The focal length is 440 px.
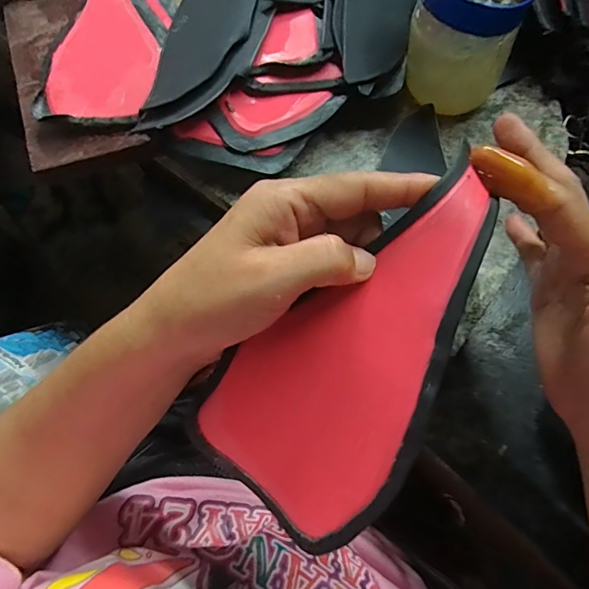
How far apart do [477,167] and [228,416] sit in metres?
0.16

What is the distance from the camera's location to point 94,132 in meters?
0.33

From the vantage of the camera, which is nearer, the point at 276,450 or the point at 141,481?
the point at 276,450

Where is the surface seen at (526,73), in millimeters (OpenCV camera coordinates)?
(205, -195, 387)

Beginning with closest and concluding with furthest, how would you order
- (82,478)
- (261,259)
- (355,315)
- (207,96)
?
(261,259) → (355,315) → (82,478) → (207,96)

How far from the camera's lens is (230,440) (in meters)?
0.21

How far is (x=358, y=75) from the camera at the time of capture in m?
0.33

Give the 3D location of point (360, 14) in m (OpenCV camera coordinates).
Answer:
(0.051, -0.217, 0.340)

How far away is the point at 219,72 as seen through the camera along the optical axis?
1.045ft

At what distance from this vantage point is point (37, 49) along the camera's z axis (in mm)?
359

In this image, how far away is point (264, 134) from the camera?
0.32 metres

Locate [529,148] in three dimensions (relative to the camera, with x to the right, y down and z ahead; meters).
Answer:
(0.120, -0.074, 0.224)

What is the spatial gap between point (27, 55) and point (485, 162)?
1.208 ft

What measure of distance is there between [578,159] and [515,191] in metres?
0.24

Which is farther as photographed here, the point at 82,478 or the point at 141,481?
the point at 141,481

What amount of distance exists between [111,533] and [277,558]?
0.12 meters

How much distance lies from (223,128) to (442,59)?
16.8 cm

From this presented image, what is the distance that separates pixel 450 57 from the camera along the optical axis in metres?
0.32

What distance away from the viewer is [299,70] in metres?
0.34

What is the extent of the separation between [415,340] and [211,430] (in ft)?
0.35

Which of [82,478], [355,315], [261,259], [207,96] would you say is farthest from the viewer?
[207,96]

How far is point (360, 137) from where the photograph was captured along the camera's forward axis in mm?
365

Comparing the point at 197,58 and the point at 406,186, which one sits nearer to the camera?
the point at 406,186
